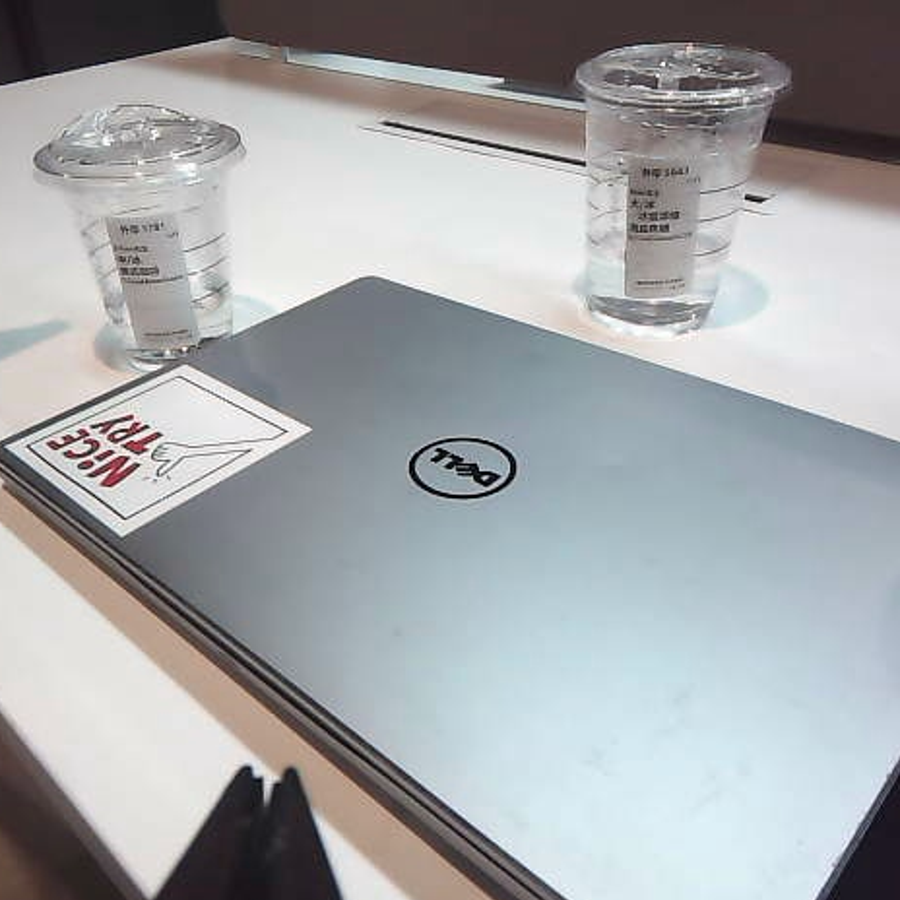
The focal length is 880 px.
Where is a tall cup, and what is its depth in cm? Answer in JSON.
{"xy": [677, 111], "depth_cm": 38.5}
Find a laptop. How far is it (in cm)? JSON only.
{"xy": [617, 611], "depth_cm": 26.3}
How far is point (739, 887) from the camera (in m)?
0.194
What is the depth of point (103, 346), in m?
0.483
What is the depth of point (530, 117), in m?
0.827
